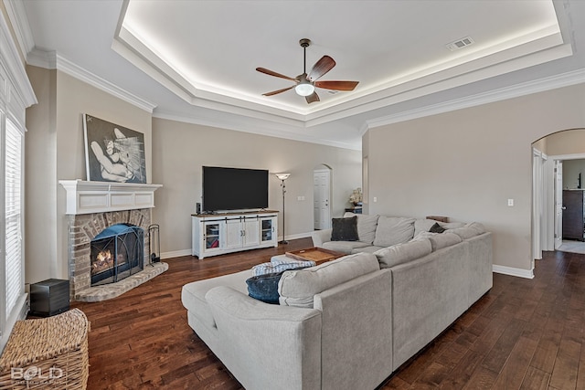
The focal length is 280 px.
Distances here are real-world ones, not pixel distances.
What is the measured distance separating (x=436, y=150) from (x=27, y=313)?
6.16 m

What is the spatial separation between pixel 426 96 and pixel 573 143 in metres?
3.51

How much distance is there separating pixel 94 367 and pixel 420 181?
5356 millimetres

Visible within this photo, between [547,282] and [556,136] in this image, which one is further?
[556,136]

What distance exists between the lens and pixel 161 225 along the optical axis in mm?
5375

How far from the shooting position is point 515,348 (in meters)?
2.38

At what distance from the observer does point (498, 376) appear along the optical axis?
6.65 ft

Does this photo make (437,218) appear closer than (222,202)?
Yes

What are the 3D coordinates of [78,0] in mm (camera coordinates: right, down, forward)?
(-1771, -1609, 2305)

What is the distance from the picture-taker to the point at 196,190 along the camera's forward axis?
583 centimetres

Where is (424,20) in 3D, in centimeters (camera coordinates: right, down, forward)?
(144, -190, 303)

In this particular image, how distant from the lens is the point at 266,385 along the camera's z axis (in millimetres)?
1554

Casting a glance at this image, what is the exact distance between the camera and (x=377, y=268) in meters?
2.00

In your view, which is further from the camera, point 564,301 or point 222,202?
point 222,202

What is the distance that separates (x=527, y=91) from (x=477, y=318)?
3415 mm

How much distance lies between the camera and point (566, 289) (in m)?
3.65

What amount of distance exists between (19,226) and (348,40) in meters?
4.11

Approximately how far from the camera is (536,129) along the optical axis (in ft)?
13.3

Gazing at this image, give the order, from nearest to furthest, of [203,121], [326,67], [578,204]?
[326,67], [203,121], [578,204]

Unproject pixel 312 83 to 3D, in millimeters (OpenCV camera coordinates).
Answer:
(242, -1372, 3432)

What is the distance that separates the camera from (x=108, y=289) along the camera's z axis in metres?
3.54

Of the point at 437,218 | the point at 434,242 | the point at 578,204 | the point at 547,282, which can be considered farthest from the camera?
the point at 578,204

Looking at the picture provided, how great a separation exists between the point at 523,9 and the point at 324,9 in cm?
205
